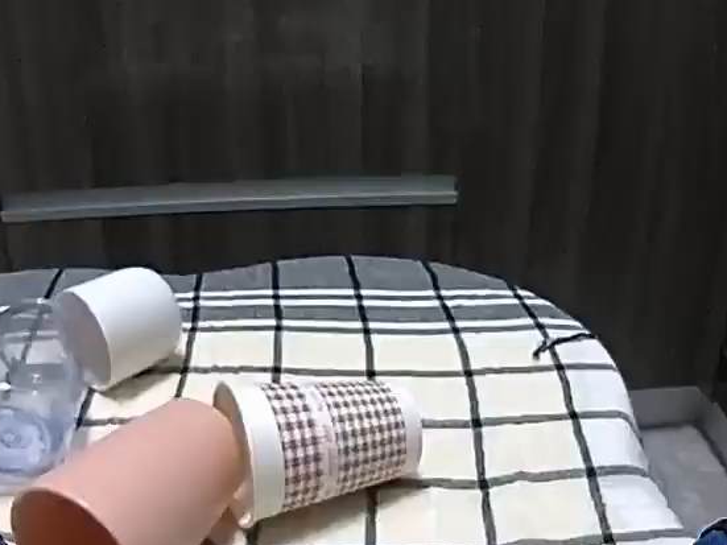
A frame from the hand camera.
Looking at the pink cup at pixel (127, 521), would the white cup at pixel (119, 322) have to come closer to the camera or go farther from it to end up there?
Closer.

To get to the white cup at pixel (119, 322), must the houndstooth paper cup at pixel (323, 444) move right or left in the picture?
Left.

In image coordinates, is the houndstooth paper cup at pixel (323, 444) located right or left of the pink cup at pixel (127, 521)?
Right.

